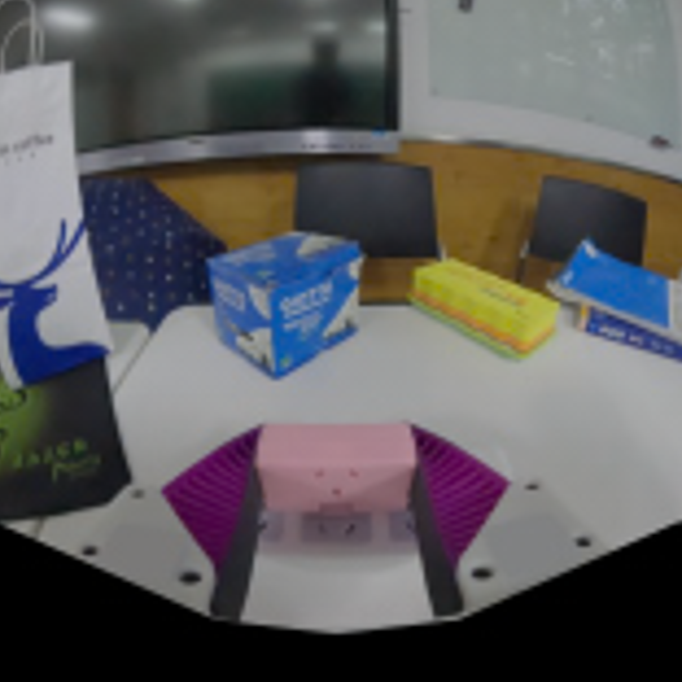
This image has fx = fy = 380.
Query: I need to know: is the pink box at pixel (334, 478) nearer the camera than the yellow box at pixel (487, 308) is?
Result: Yes.
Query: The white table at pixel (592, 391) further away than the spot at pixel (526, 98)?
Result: No.
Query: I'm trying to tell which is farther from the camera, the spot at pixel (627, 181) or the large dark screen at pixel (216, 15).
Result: The spot at pixel (627, 181).
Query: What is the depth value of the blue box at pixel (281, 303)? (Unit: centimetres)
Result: 29.6 cm.
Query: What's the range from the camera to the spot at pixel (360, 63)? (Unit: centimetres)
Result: 96.7 cm.
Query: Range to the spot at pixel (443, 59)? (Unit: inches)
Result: 41.6 in.
